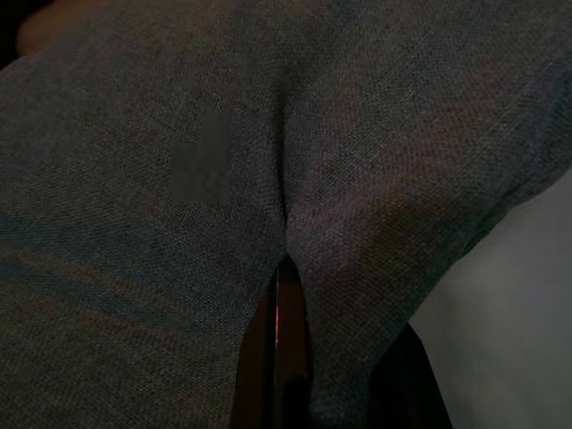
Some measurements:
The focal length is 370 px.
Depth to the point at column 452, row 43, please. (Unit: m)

0.094 meters

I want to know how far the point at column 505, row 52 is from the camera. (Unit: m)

0.086 meters

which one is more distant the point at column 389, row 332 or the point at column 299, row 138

the point at column 299, row 138

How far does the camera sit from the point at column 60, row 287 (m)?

0.103 meters

